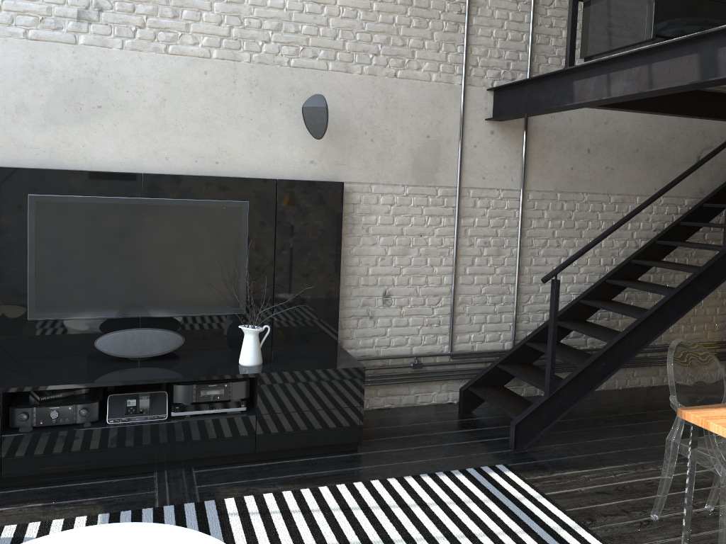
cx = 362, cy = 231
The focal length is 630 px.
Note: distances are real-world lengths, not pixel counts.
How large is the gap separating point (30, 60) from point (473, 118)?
3.08 metres

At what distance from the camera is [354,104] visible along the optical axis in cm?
455

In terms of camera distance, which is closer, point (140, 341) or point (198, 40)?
point (140, 341)

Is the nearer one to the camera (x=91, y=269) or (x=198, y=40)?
(x=91, y=269)

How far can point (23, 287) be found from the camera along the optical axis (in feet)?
12.6

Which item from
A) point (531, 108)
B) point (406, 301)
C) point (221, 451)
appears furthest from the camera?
point (406, 301)

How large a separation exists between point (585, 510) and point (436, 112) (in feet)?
9.37

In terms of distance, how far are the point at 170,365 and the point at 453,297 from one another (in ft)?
7.18

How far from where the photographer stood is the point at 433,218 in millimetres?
4836

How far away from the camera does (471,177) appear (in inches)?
193

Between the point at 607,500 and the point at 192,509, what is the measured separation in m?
2.26

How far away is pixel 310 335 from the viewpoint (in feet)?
14.7

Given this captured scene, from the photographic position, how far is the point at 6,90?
3819 mm

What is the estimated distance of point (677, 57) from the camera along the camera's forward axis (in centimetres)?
323

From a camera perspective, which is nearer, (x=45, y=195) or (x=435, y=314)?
(x=45, y=195)

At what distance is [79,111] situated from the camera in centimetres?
396

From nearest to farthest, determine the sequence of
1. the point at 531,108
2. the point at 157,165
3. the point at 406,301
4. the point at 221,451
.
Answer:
the point at 221,451
the point at 157,165
the point at 531,108
the point at 406,301

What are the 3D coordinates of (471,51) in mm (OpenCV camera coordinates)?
(832, -1386, 4831)

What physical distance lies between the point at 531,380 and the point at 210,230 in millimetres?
2469

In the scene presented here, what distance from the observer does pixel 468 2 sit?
188 inches

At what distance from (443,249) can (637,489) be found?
6.82 ft

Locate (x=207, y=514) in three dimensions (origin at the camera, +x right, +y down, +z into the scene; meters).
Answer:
(-0.78, 1.43, 3.16)

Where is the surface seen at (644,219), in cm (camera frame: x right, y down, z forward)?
(248, -10, 551)
